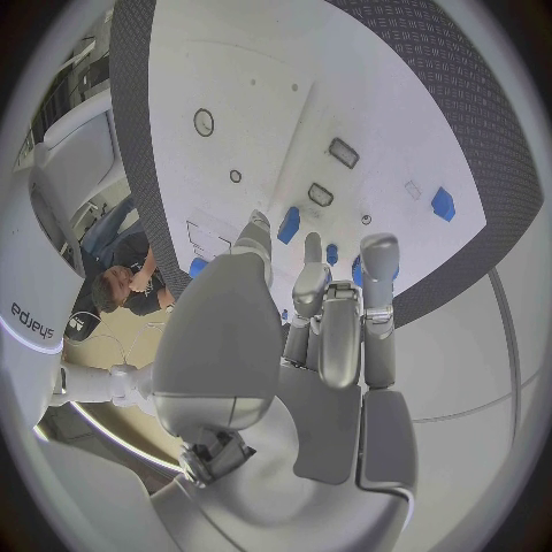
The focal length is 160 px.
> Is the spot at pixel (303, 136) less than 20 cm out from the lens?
Yes.
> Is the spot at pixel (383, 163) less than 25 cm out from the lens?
Yes.
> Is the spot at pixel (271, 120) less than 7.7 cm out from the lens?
No.
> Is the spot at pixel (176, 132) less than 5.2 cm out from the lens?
No.
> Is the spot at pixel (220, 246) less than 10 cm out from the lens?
No.
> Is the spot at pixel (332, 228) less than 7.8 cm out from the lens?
No.
